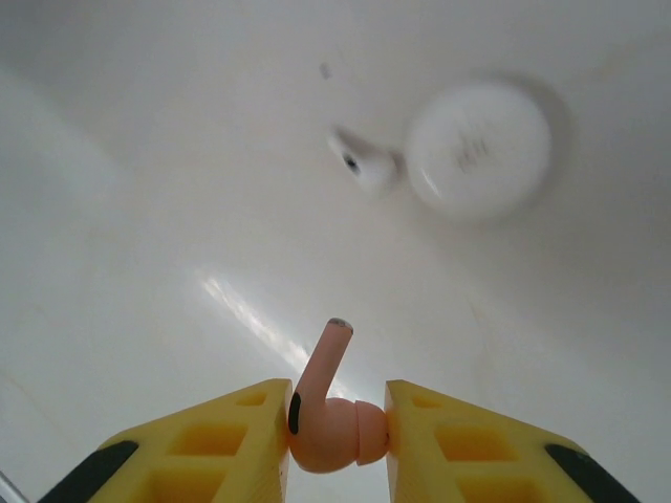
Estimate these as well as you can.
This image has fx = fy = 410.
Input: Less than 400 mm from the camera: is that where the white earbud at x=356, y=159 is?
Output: yes
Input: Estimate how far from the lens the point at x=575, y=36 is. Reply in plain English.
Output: The point at x=575, y=36 sits about 146 mm away.
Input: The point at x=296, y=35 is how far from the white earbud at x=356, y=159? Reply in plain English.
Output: Around 63 mm, point to point.
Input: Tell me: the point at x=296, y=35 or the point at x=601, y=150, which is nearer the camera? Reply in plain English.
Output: The point at x=601, y=150, it seems.
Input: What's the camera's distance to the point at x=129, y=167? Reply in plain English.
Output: I'd estimate 202 mm.
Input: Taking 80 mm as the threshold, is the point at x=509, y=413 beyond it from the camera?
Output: yes
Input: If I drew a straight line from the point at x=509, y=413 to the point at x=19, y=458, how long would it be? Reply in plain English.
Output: roughly 273 mm
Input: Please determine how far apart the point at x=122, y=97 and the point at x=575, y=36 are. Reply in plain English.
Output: ~197 mm
